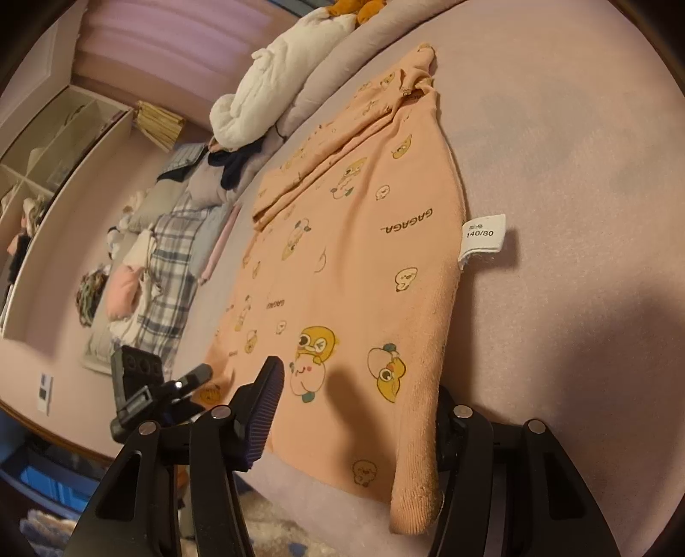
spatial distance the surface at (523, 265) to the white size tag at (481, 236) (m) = 0.02
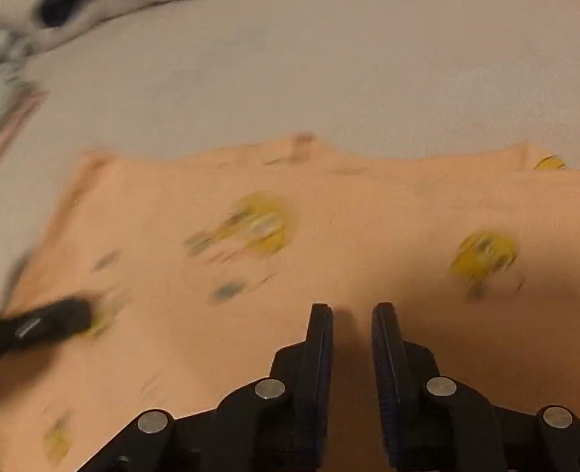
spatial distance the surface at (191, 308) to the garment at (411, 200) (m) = 0.10
